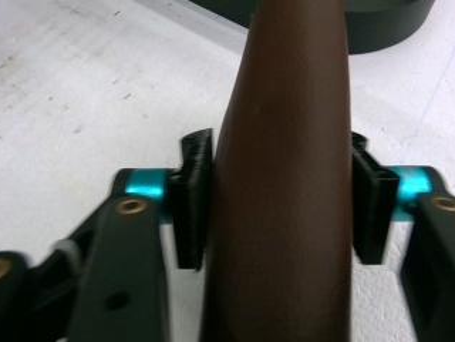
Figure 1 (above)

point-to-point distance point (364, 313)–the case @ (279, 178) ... 0.082 m
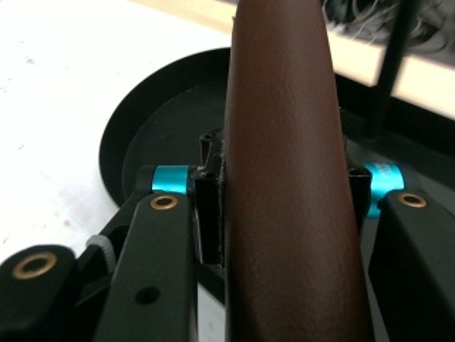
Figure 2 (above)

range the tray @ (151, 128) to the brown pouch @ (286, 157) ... 0.179 m
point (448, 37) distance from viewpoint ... 1.217 m
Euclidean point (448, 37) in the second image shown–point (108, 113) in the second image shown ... 1.482 m
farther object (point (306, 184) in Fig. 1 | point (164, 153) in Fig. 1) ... point (164, 153) in Fig. 1
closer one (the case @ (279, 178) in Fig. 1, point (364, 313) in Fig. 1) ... the case @ (279, 178) in Fig. 1
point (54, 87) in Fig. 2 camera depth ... 0.293 m
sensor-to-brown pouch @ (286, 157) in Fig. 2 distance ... 0.075 m
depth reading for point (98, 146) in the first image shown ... 0.166 m
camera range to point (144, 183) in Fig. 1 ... 0.087 m
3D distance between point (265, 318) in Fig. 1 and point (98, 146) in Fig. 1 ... 0.134 m
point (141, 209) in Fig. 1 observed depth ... 0.074 m
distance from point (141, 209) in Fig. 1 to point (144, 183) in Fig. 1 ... 0.014 m
